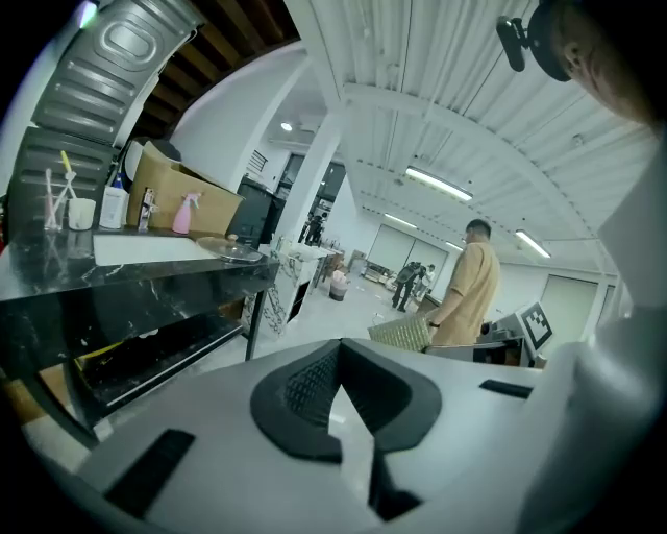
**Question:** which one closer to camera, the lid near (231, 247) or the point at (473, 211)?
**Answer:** lid near (231, 247)

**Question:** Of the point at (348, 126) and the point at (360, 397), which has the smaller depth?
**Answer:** point at (360, 397)

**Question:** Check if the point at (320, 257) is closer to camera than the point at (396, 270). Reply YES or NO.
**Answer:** YES

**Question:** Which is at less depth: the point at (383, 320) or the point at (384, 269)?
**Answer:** point at (383, 320)

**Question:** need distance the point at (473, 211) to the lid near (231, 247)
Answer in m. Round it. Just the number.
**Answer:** 4.4

